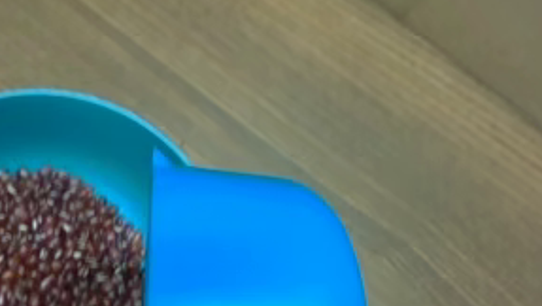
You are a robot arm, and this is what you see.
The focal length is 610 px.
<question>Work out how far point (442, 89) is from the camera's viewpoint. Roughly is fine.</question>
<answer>489mm.</answer>
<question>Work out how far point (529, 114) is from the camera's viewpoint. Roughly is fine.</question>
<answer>504mm.</answer>
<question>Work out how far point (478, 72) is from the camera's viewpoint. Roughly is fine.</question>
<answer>498mm.</answer>
